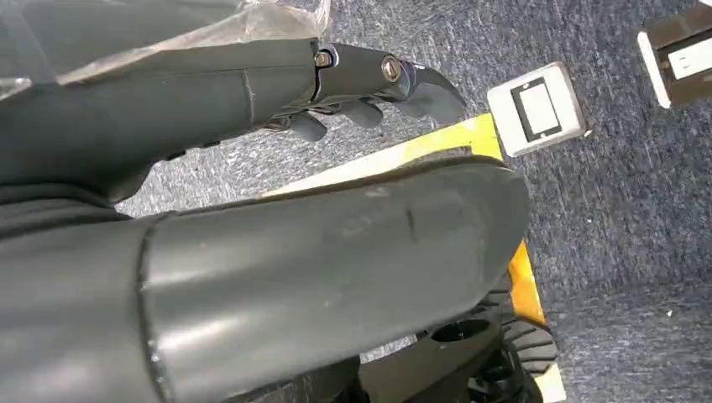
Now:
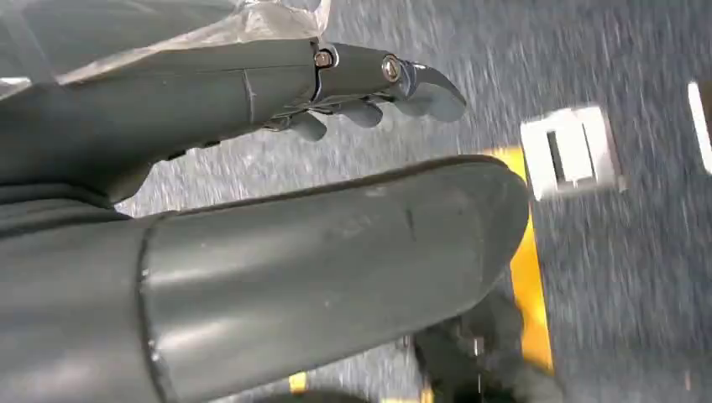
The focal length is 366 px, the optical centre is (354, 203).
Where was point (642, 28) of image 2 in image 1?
out of view
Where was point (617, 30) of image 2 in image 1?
out of view
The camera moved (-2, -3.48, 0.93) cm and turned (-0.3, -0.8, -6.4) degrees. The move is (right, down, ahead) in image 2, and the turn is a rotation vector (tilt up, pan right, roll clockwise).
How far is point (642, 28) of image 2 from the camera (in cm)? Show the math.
Match in image 1: out of view, so can't triangulate
Estimated depth ≈ 39.8 cm
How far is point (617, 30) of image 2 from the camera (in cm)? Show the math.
Match in image 1: out of view, so can't triangulate
Estimated depth ≈ 40.5 cm
